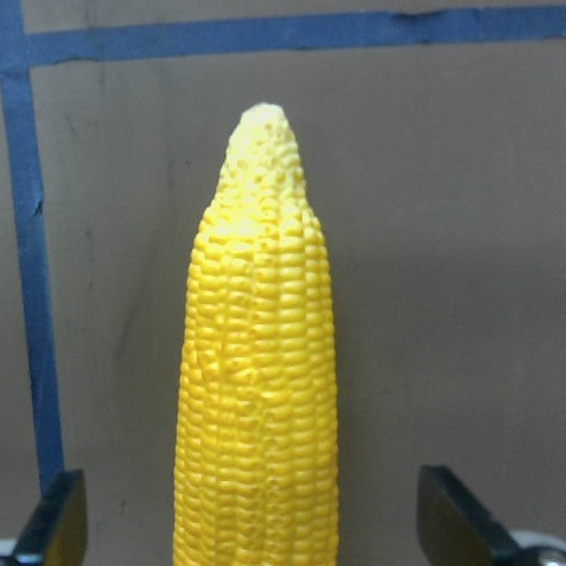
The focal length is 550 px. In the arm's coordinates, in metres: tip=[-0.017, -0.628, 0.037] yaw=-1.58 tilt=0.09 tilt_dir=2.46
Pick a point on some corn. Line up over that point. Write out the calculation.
Corn: pixel (255, 472)
Spot straight below the gripper: (247, 480)
Gap right in the image: about 0.002 m
Gap up in the image: about 0.009 m
Image right, in the arm's axes = (cos(yaw), sin(yaw)) = (cos(-1.58), sin(-1.58)) = (-0.009, -1.000)
Image up, in the arm's axes = (-sin(yaw), cos(yaw)) = (1.000, -0.009)
Move = gap right * image right + gap up * image up = 0.002 * (-0.009, -1.000) + 0.009 * (1.000, -0.009) = (0.009, -0.002) m
Target = tip + move = (-0.017, -0.628) + (0.009, -0.002) = (-0.008, -0.630) m
Length of the move = sqrt(0.009^2 + (-0.002)^2) = 0.009 m
Lined up already (within 0.02 m)? 0.009 < 0.02, so yes
